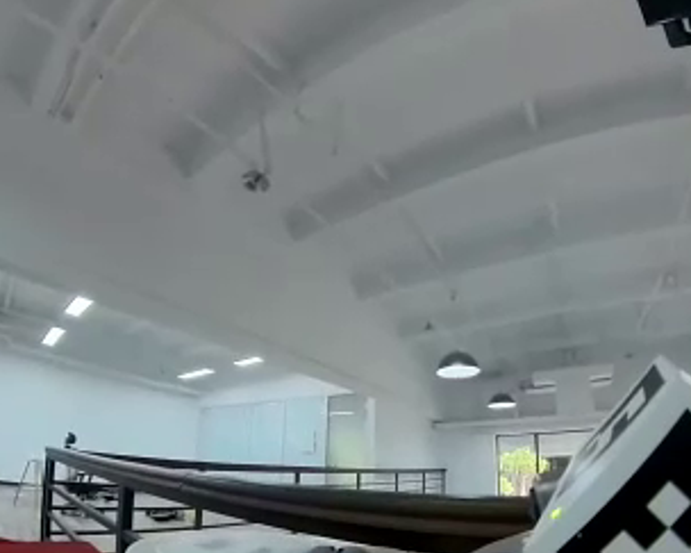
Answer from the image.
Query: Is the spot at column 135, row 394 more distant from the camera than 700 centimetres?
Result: Nope
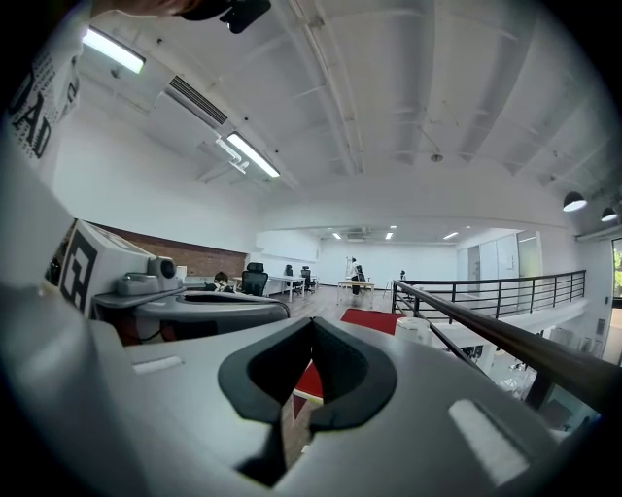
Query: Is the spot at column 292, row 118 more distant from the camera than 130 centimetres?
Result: Yep
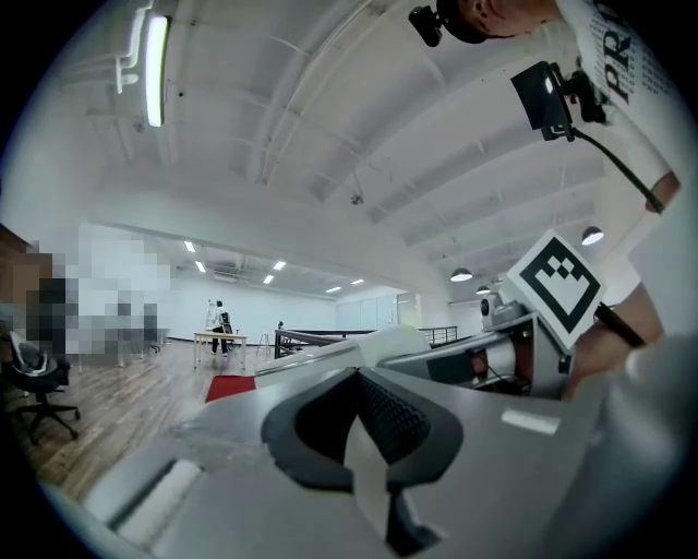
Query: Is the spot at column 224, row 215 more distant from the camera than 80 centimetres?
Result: Yep
